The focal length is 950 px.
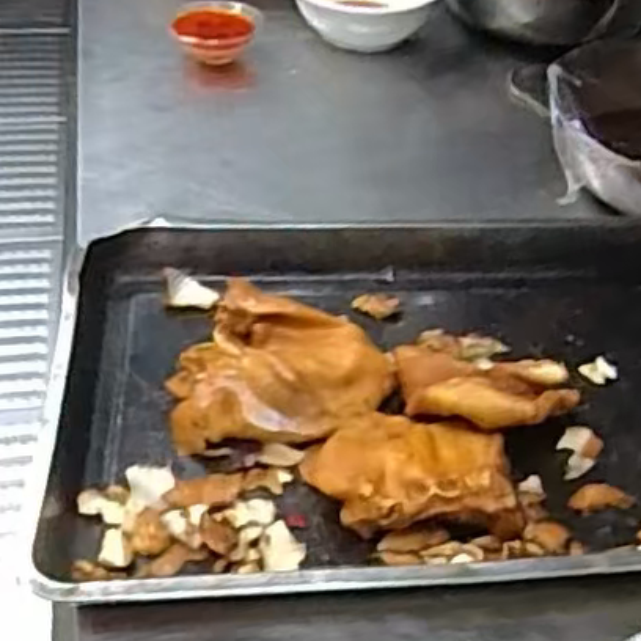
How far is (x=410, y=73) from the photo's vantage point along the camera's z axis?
4.178 ft

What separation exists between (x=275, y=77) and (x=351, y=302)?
0.461 metres

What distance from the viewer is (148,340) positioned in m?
0.819

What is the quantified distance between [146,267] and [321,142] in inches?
12.00

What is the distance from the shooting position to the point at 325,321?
0.771 m

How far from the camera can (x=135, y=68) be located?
1.235 meters

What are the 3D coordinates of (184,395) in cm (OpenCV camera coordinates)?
(-10.4, 5.9, 73.6)

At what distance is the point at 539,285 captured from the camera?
886 mm

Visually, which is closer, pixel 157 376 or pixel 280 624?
pixel 280 624

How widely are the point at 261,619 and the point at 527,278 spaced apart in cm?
43.5

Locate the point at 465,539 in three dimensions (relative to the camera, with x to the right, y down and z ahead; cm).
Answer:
(10.1, 15.2, 63.8)

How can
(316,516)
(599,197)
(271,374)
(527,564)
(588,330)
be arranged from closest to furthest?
(527,564) < (316,516) < (271,374) < (588,330) < (599,197)

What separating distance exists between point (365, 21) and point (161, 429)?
0.698m

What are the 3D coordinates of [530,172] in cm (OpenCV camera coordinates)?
(22.5, -15.5, 102.9)

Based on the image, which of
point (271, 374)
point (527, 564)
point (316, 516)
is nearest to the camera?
point (527, 564)

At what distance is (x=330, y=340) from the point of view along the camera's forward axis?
0.760 meters

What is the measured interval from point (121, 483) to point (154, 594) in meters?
0.134

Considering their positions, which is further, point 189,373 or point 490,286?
point 490,286

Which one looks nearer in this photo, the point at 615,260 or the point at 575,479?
the point at 575,479

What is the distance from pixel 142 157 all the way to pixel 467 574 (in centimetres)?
66.2

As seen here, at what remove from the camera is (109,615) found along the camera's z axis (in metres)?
0.611

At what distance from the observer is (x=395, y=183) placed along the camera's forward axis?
3.387ft

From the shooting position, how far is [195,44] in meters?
1.195
